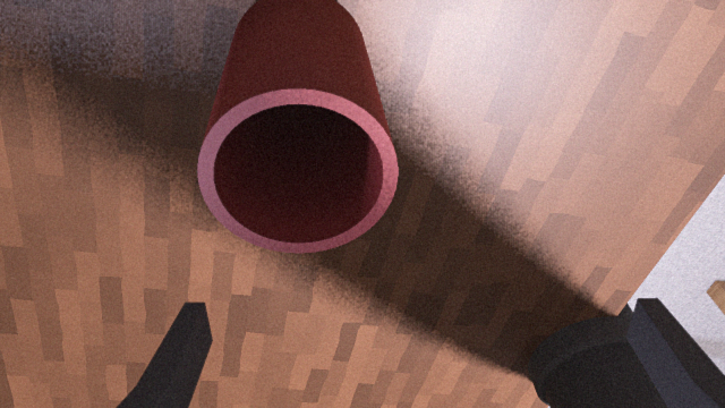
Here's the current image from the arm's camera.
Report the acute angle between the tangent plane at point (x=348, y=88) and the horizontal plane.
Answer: About 90°.
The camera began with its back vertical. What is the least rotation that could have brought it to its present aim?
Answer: About 52°.
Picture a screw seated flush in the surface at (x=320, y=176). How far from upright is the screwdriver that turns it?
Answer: About 89°.
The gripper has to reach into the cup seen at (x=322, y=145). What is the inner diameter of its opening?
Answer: About 5 cm.
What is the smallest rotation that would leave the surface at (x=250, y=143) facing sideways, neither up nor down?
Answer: About 1°.
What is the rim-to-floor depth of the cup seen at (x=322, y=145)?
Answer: About 9 cm.
